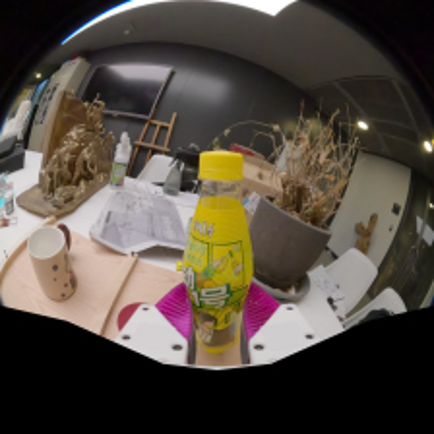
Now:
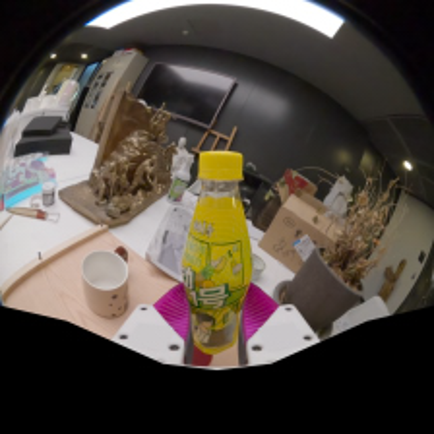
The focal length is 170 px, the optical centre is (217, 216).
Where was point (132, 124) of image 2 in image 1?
[71, 120]
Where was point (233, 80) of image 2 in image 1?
[170, 69]
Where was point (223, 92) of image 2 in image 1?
[161, 81]
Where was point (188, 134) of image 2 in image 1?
[130, 128]
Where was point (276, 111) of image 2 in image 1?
[215, 92]
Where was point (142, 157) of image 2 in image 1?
[80, 148]
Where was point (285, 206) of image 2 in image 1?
hidden
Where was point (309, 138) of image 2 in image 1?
[250, 112]
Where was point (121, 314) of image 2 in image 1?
[71, 295]
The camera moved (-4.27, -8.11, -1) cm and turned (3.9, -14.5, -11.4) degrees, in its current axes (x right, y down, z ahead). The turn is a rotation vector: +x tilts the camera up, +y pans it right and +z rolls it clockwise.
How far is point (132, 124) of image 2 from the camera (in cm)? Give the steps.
Same point in image 1: (71, 120)
Lens distortion: too large to triangulate
Estimated depth ≈ 53.2 cm
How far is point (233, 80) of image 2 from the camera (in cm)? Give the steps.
Same point in image 1: (170, 69)
Lens distortion: too large to triangulate
Estimated depth ≈ 183.3 cm
